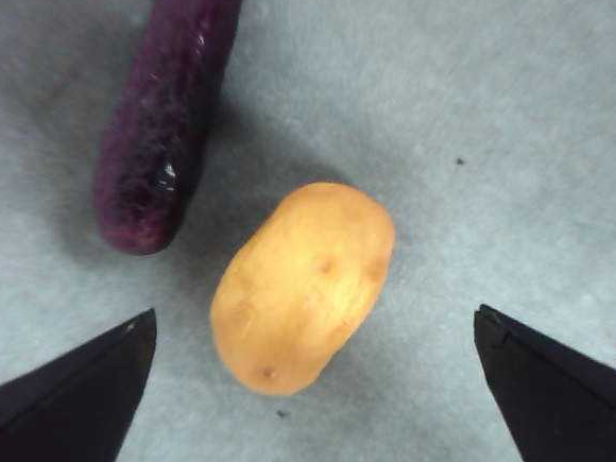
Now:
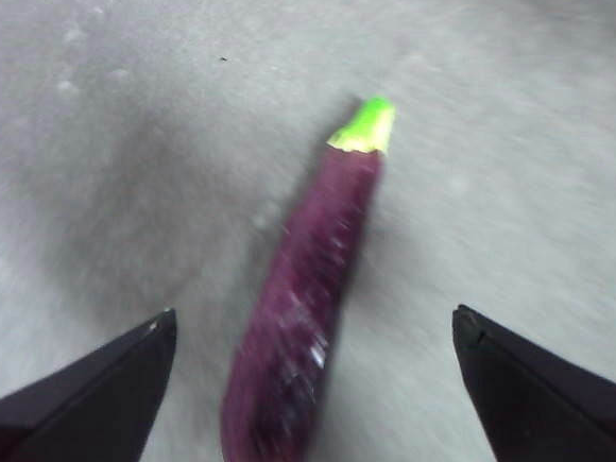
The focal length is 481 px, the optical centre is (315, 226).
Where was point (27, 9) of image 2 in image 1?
out of view
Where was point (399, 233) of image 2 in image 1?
[282, 31]
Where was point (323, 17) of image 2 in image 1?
out of view
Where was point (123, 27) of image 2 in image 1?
out of view
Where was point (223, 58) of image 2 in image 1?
out of view
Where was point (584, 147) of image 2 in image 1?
out of view
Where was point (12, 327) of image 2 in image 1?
out of view
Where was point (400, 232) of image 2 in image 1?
[283, 29]
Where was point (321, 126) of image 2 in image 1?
out of view
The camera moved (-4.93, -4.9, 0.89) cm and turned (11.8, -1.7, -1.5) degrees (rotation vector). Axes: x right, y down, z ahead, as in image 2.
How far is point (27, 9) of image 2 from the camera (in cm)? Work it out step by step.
Same point in image 1: out of view, so can't triangulate
Depth by eye ≈ 29.3 cm
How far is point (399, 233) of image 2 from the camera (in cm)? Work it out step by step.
Same point in image 1: (282, 31)
Lens distortion: small
Corrected for the turn = (282, 31) rotated by (-11.8, 1.7, 1.5) degrees = (301, 138)
Parallax in x = 301 - 399 = -98 px
Pixels from centre = 301 - 315 = -14 px
Depth = (focal length · move right - pixels from centre · move ahead) / parallax = (481 · (-4.93) - (-14) · 0.89) / (-98) = (-2371.33 - (-12.46)) / (-98) = -2358.87 / (-98) = 24.1 cm
